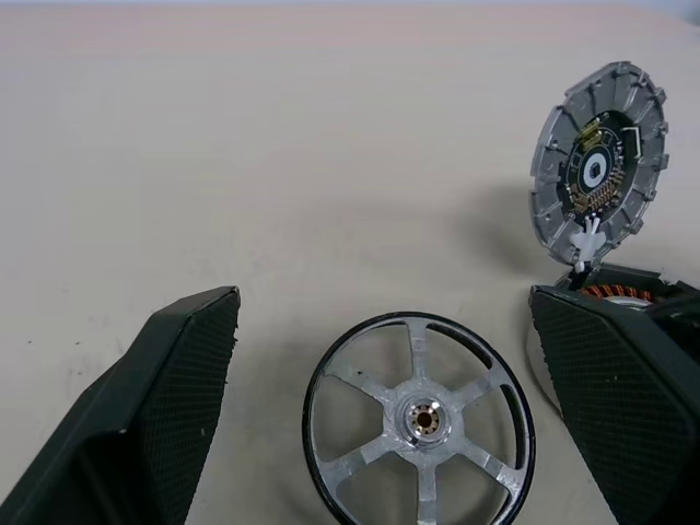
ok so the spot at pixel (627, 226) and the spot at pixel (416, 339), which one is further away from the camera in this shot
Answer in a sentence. Of the spot at pixel (627, 226) and the spot at pixel (416, 339), the one sitting further away is the spot at pixel (627, 226).
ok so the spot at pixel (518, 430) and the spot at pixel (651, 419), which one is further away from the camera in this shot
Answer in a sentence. Of the spot at pixel (518, 430) and the spot at pixel (651, 419), the one sitting further away is the spot at pixel (518, 430).
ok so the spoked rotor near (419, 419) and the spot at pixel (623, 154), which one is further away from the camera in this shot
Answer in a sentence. Of the spoked rotor near (419, 419) and the spot at pixel (623, 154), the one sitting further away is the spot at pixel (623, 154).
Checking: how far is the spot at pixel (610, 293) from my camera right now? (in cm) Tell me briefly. The spot at pixel (610, 293) sits 19.9 cm from the camera.
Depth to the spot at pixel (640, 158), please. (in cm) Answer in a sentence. From the lens, the spot at pixel (640, 158) is about 20.0 cm away.
